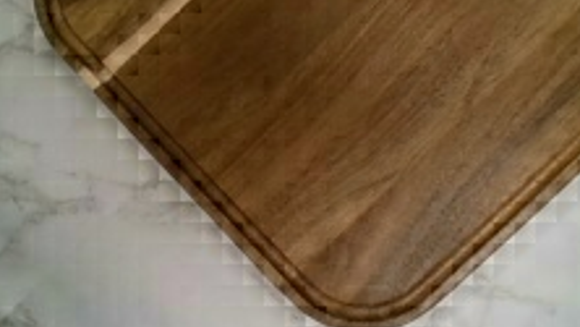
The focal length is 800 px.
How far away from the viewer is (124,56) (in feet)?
1.555

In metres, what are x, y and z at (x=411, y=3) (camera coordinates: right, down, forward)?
(0.069, -0.091, 0.455)

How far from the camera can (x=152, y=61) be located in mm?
471

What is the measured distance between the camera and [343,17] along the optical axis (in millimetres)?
459

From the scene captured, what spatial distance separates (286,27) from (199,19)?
5.1 centimetres

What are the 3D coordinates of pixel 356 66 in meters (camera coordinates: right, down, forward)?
(0.038, -0.055, 0.456)

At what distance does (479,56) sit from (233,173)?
15.4 centimetres

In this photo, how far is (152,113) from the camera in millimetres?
469

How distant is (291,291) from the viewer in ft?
1.478

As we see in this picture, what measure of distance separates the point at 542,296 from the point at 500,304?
0.024 m

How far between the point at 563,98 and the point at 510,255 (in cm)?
9.3

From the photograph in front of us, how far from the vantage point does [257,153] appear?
0.459m

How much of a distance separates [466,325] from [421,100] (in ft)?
0.425

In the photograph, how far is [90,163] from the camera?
484mm

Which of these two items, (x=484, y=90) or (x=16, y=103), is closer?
(x=484, y=90)

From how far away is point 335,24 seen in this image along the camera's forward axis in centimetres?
45.9

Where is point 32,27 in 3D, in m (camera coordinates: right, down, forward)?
(-0.156, -0.083, 0.493)

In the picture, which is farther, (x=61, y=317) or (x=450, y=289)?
(x=61, y=317)

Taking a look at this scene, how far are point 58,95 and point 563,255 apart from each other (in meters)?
0.309

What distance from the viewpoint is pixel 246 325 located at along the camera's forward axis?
468 millimetres
